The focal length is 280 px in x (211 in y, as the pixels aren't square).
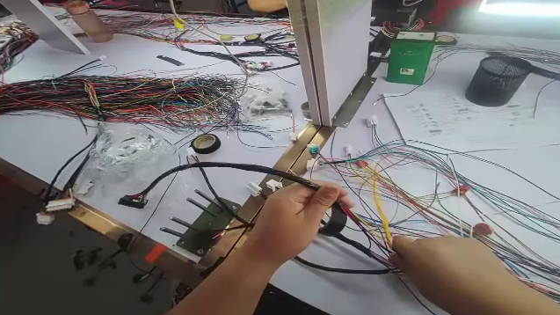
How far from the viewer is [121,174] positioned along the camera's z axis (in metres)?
0.493

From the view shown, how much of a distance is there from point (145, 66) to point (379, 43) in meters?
0.741

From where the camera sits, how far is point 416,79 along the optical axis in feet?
1.868

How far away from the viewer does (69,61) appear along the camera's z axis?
3.270 feet

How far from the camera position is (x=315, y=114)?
52.4 centimetres

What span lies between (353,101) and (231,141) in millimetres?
293

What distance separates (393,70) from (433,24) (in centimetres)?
35.9

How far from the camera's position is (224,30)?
925 millimetres

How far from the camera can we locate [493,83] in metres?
0.465

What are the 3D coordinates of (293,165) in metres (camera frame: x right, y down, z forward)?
(0.026, 0.016, 0.511)

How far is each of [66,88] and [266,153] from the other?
0.682m

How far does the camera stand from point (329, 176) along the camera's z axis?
1.549 feet

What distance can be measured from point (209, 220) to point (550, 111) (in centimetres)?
65.9

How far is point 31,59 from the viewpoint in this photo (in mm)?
1045

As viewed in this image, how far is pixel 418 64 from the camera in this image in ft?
1.751

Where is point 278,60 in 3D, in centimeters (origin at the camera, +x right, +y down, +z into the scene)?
(-0.5, -36.1, 73.4)

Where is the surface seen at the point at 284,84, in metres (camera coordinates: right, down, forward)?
(0.011, -0.239, 0.653)
